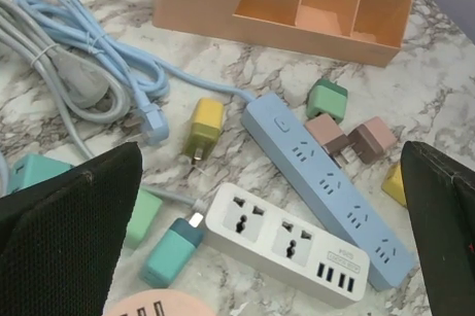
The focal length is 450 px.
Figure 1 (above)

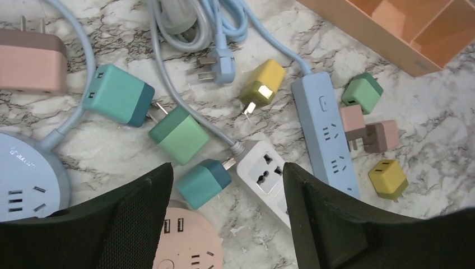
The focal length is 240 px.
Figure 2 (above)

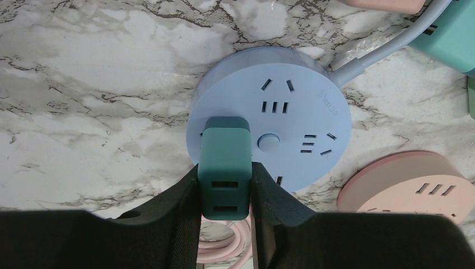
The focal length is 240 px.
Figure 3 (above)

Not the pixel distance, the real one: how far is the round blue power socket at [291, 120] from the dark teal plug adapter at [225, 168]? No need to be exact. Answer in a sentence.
Measured point to point, the round blue power socket at [291, 120] and the dark teal plug adapter at [225, 168] are 6 cm apart.
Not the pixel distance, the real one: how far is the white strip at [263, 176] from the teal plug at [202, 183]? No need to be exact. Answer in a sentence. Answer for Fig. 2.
A straight line from the white strip at [263, 176] to the teal plug at [202, 183] would be 7 cm long.
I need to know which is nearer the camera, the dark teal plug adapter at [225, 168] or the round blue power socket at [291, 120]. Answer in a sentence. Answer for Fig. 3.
Comparing the dark teal plug adapter at [225, 168] with the round blue power socket at [291, 120], the nearer to the camera is the dark teal plug adapter.
